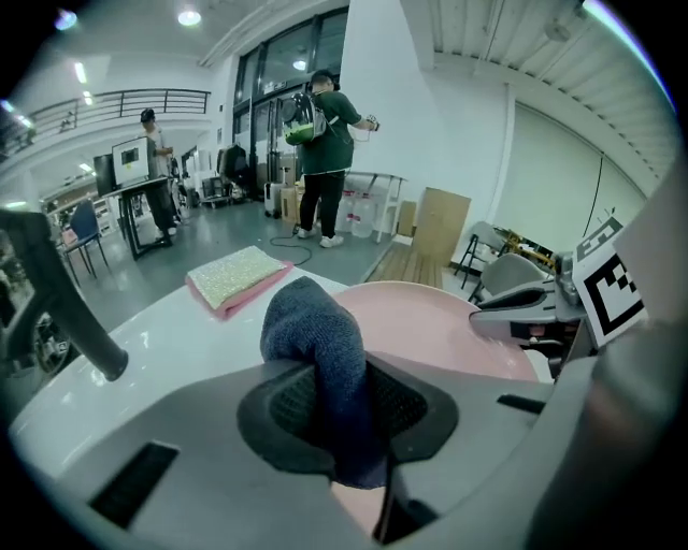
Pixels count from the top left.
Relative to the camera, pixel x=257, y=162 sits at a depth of 3.29 m.
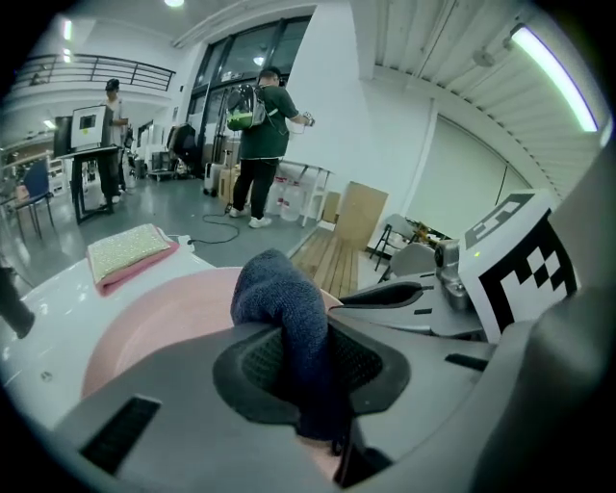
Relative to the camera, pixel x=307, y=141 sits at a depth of 2.06 m.
